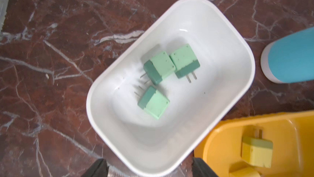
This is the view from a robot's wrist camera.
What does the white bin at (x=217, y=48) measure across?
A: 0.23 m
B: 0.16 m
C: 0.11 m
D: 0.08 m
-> B
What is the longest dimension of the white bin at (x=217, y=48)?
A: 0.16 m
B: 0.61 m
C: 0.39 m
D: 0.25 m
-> D
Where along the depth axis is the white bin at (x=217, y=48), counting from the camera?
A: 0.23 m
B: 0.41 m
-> A
